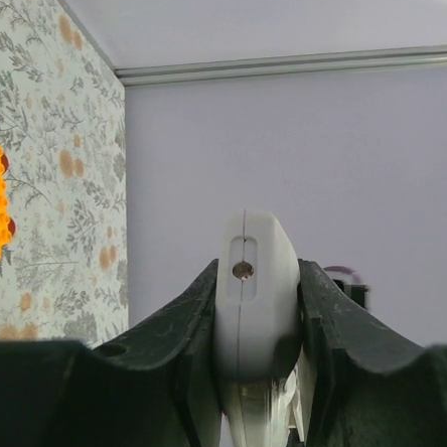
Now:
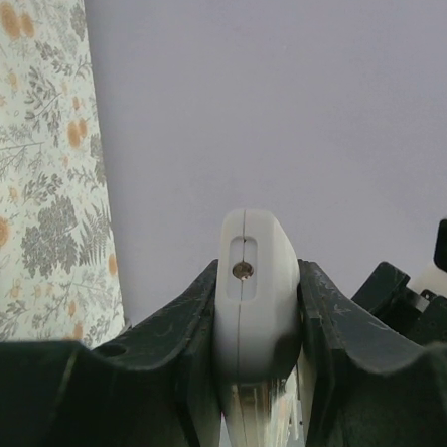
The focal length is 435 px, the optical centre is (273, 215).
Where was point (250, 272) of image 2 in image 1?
moved
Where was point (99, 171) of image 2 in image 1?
[122, 294]
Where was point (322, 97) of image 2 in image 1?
[329, 226]
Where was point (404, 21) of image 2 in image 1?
[397, 162]
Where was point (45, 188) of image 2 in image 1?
[74, 303]
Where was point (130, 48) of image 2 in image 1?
[160, 188]
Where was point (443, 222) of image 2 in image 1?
moved
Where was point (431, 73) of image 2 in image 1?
[426, 205]
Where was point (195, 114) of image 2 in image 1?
[214, 243]
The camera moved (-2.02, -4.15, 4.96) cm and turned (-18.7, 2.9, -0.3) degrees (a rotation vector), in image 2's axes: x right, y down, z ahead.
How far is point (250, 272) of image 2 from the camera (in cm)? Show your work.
In image 1: it moved, so can't triangulate
Estimated depth ~ 10.6 cm
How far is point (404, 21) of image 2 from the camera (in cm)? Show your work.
In image 1: (397, 162)
Lens distortion: small
Without the rotation = (397, 162) rotated by (18.7, -2.9, 0.3) degrees = (385, 9)
Disparity in x = 385 - 404 = -19 px
Pixels from centre = 385 - 273 = 112 px
Depth = (focal length * move right - pixels from centre * move ahead) / disparity = (435 * (-2.02) - 112 * 4.96) / (-19) = (-878.7 - 555.52) / (-19) = -1434.22 / (-19) = 75.5 cm
